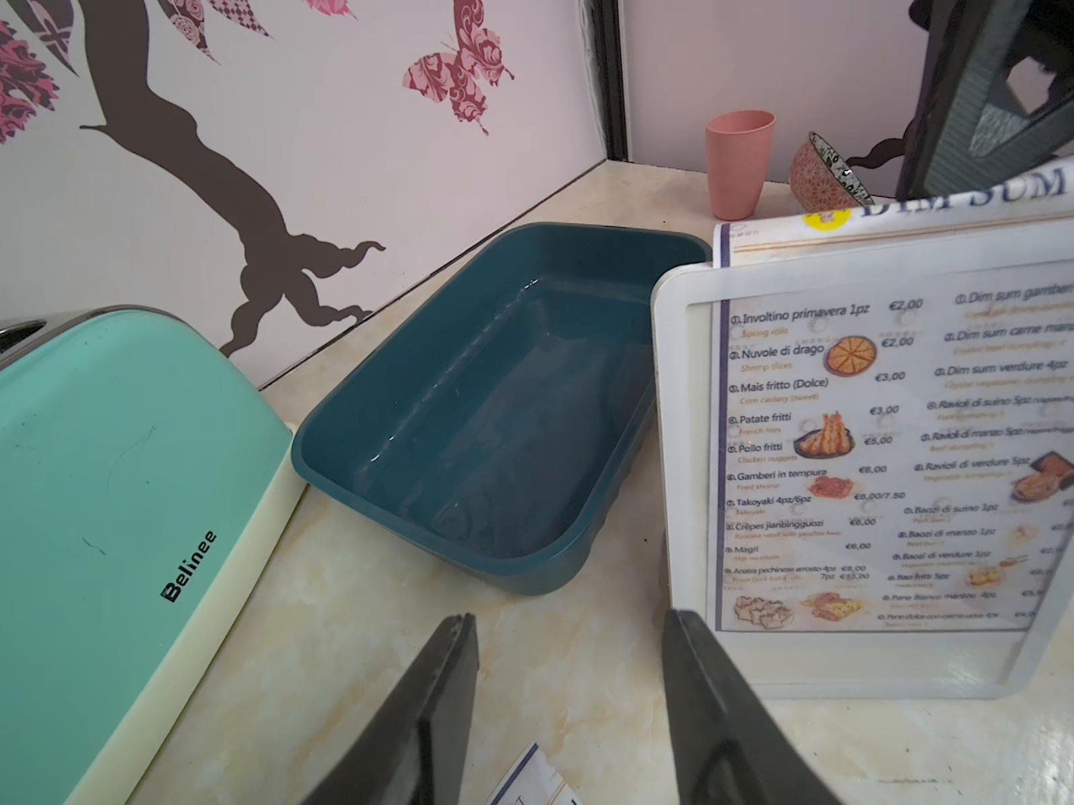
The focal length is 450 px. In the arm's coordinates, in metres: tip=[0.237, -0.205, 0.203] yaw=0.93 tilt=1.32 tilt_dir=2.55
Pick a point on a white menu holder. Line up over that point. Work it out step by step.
White menu holder: pixel (919, 378)
Spot straight below the gripper: (638, 801)
Offset right in the picture ≈ 0.115 m
Offset up in the picture ≈ 0.075 m
Picture right, in the arm's axes = (cos(yaw), sin(yaw)) = (cos(0.93), sin(0.93)) = (0.598, 0.802)
Picture up, in the arm's axes = (-sin(yaw), cos(yaw)) = (-0.802, 0.598)
Move = offset right * picture right + offset up * picture up = 0.115 * (0.598, 0.802) + 0.075 * (-0.802, 0.598) = (0.009, 0.137) m
New position = tip + move = (0.237, -0.205) + (0.009, 0.137) = (0.246, -0.068) m
Distance to move = sqrt(0.009^2 + 0.137^2) = 0.137 m
Lined up before the move (within 0.02 m)? 0.137 >= 0.02, so no
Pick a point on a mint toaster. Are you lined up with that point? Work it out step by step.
Mint toaster: pixel (109, 488)
Spot straight below the gripper: (638, 801)
Offset right in the picture ≈ -0.273 m
Offset up in the picture ≈ 0.117 m
Picture right, in the arm's axes = (cos(yaw), sin(yaw)) = (cos(0.93), sin(0.93)) = (0.598, 0.802)
Picture up, in the arm's axes = (-sin(yaw), cos(yaw)) = (-0.802, 0.598)
Move = offset right * picture right + offset up * picture up = -0.273 * (0.598, 0.802) + 0.117 * (-0.802, 0.598) = (-0.257, -0.149) m
New position = tip + move = (0.237, -0.205) + (-0.257, -0.149) = (-0.020, -0.354) m
Distance to move = sqrt((-0.257)^2 + (-0.149)^2) = 0.297 m
Lined up (within 0.02 m)? 0.297 >= 0.02, so no
